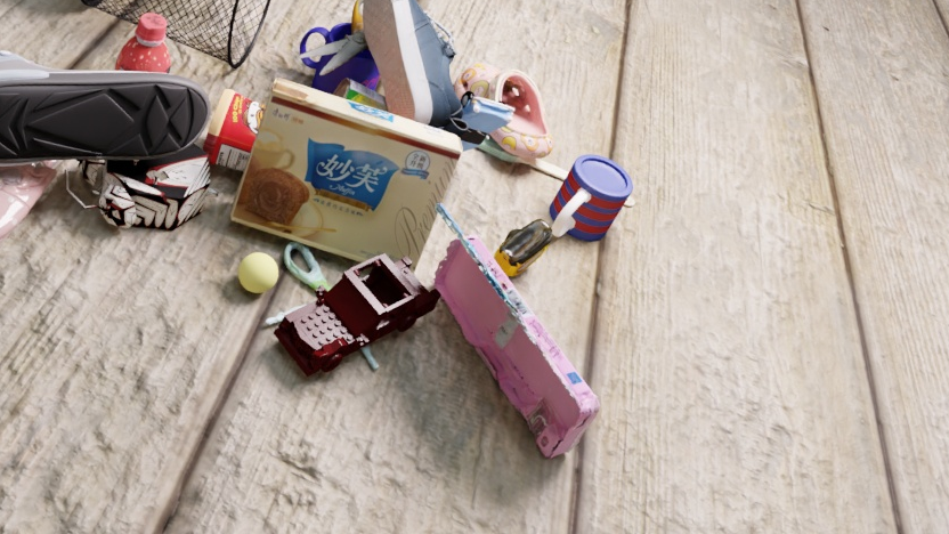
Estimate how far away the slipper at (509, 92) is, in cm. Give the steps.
Edge pixels: (476, 63), (546, 156)
Real size parallel to the image plane: about 15.2 cm
Size in pixels = sqrt((546 - 476)^2 + (156 - 63)^2) = 116 px
Focal length: about 1050 px
Distance = focal length * real size / size in pixels = 1050 * 15.2 / 116 = 137.6 cm
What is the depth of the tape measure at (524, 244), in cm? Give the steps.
Edge pixels: (546, 222), (501, 267)
Real size parallel to the image plane: about 7.2 cm
Size in pixels = sqrt((546 - 501)^2 + (267 - 222)^2) = 64 px
Distance = focal length * real size / size in pixels = 1050 * 7.2 / 64 = 118.1 cm
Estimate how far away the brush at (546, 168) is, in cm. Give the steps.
Edge pixels: (481, 143), (633, 205)
Real size parallel to the image plane: about 21.2 cm
Size in pixels = sqrt((633 - 481)^2 + (205 - 143)^2) = 164 px
Distance = focal length * real size / size in pixels = 1050 * 21.2 / 164 = 135.7 cm
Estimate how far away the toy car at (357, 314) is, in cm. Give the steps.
Edge pixels: (290, 357), (413, 273)
Real size parallel to the image plane: about 14.5 cm
Size in pixels = sqrt((413 - 290)^2 + (357 - 273)^2) = 149 px
Distance = focal length * real size / size in pixels = 1050 * 14.5 / 149 = 102.2 cm
